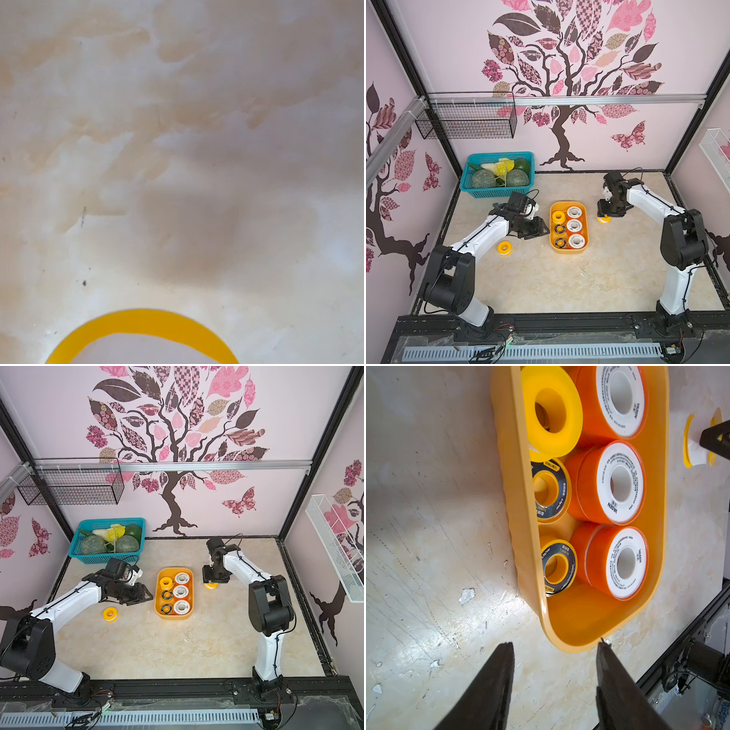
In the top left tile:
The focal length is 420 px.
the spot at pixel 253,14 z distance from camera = 15.1 centimeters
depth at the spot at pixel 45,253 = 16.1 centimeters
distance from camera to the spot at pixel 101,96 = 15.5 centimeters
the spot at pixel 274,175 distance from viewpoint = 15.6 centimeters
